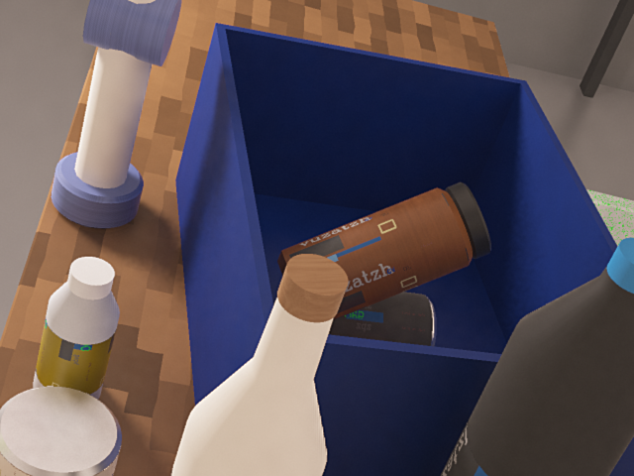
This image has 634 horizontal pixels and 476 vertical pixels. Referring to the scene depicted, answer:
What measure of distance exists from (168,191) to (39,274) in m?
0.18

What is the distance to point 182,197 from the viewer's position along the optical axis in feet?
3.47

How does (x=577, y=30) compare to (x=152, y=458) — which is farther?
(x=577, y=30)

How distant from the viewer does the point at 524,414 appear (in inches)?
25.67

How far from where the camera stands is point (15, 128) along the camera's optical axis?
93.98 inches

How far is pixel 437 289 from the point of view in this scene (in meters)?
1.08

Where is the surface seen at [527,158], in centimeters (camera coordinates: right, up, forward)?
(19.1, 7.2, 105.6)

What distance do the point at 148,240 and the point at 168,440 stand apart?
0.23 m

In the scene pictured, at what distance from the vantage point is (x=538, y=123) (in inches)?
41.11

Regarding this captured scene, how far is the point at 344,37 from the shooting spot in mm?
1461

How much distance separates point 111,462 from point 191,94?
559 mm

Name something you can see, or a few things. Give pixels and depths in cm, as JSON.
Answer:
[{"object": "bottle", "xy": [79, 329], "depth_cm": 79.5}]

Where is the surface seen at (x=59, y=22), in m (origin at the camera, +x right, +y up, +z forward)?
(-0.615, 0.516, 2.788)

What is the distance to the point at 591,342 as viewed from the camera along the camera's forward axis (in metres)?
0.63

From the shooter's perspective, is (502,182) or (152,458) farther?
(502,182)

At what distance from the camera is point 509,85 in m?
1.09

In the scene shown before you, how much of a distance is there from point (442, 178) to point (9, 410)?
521 millimetres

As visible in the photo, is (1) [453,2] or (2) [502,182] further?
(1) [453,2]
